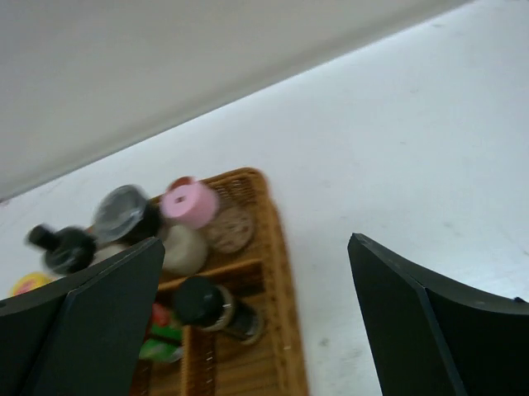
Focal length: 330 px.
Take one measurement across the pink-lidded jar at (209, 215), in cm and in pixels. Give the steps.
True size ~ 11.3 cm
Edges: (167, 189), (249, 241)
Size in pixels = sqrt((249 - 167)**2 + (241 - 189)**2) = 97 px
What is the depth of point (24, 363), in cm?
6.5
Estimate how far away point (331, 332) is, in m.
0.318
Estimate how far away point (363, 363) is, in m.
0.293
